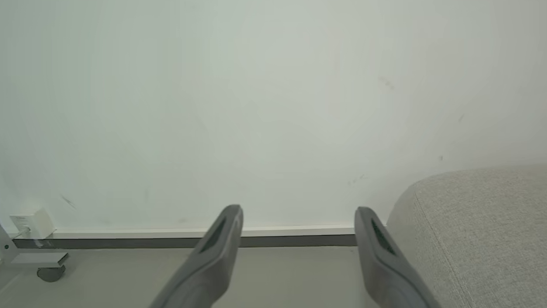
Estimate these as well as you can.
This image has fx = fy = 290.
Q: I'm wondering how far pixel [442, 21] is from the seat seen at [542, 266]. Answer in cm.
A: Approximately 48.0 centimetres
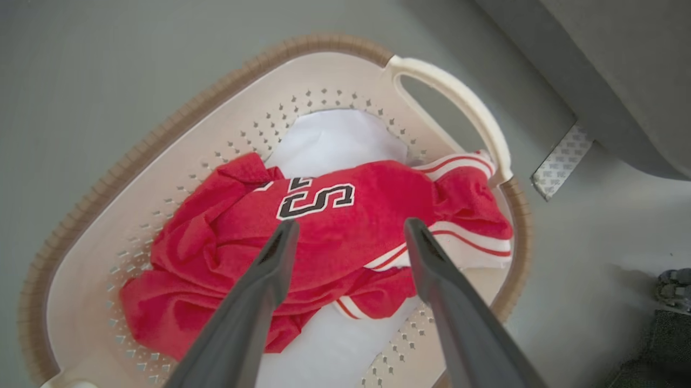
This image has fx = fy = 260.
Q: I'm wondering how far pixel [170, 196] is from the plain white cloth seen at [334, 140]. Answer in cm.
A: Approximately 15.3 centimetres
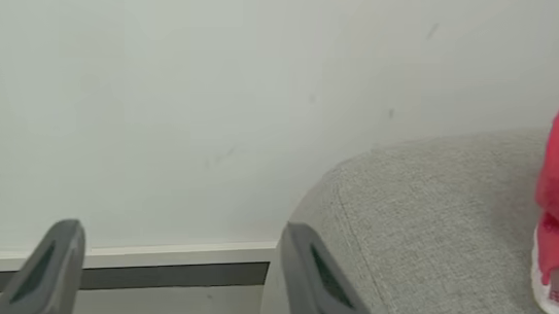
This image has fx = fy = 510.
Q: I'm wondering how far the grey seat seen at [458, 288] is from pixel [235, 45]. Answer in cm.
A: Approximately 37.6 centimetres
